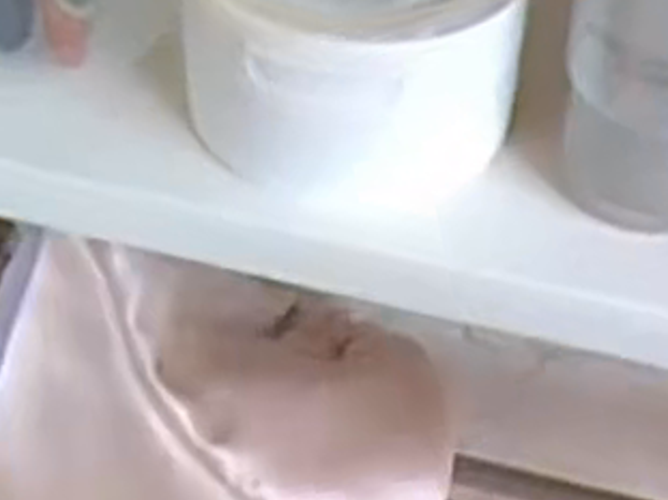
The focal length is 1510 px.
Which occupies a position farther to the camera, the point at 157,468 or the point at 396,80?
the point at 157,468

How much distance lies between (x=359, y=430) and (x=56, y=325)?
0.073 metres

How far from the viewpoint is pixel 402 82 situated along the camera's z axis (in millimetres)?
268

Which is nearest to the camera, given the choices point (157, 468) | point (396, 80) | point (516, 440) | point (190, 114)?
point (396, 80)

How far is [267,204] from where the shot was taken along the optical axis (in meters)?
0.291

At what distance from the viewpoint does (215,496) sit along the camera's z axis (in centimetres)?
33.1

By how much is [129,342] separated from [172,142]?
0.188 feet

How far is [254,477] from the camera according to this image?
336 millimetres

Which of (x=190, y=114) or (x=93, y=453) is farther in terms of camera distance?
(x=93, y=453)

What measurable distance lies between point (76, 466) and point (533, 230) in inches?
4.72

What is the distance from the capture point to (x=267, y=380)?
0.356 m

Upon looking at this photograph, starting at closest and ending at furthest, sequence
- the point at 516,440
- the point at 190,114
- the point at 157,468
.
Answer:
the point at 190,114 < the point at 157,468 < the point at 516,440

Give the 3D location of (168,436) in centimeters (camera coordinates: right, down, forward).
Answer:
(-3.6, 4.1, 33.4)

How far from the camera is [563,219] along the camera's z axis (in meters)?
0.285

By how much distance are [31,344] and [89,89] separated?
0.066 meters

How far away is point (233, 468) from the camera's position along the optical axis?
0.335 m

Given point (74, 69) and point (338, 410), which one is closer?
point (74, 69)

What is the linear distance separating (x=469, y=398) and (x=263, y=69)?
9.54 inches

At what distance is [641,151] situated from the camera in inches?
10.86

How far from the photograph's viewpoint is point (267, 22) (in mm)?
265

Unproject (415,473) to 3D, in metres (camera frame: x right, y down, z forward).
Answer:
(0.019, 0.051, 0.347)

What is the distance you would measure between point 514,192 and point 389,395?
0.091 meters

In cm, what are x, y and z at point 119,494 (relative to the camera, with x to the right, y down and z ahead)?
(-4.7, 5.3, 33.4)
